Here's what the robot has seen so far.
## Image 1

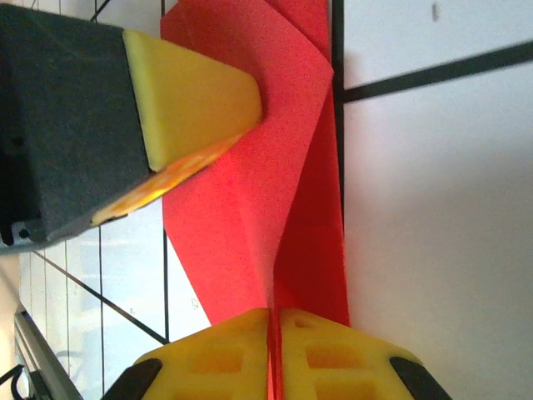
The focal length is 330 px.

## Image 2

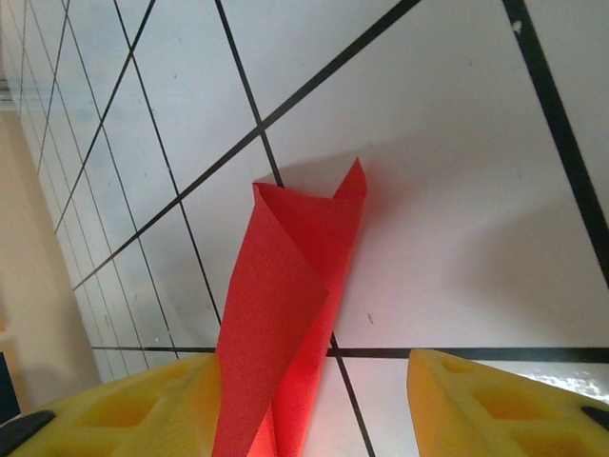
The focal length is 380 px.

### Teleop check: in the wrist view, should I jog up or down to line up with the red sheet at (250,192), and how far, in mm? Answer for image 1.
up 27 millimeters

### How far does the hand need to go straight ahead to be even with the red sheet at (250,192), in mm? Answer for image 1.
31 millimeters

